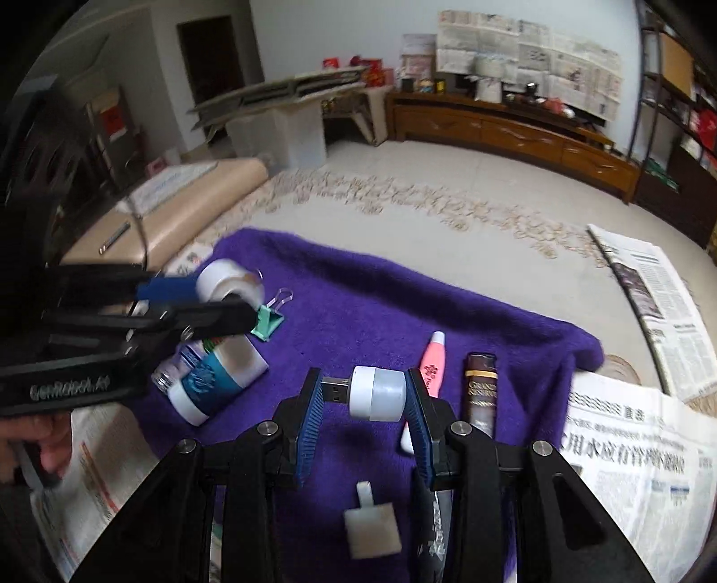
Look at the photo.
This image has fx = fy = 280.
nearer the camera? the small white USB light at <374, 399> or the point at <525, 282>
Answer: the small white USB light at <374, 399>
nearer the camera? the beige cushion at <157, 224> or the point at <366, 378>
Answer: the point at <366, 378>
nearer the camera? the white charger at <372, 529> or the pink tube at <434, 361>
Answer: the white charger
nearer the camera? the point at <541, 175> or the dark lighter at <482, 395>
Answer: the dark lighter at <482, 395>
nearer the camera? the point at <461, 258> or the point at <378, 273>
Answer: the point at <378, 273>
